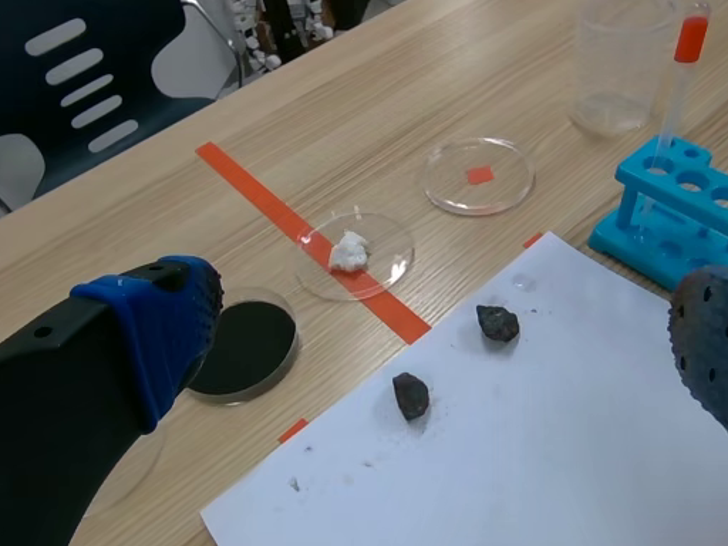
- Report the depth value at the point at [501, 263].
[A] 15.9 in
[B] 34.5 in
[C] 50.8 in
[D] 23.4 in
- A
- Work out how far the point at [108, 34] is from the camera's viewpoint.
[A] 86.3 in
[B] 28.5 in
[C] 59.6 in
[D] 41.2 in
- D
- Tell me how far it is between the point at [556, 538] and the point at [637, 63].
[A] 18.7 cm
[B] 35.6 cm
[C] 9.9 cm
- B
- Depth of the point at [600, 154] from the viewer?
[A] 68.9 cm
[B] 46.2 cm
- B
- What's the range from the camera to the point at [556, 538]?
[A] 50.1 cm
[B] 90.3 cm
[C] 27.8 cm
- C
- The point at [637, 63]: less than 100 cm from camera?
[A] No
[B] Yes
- B
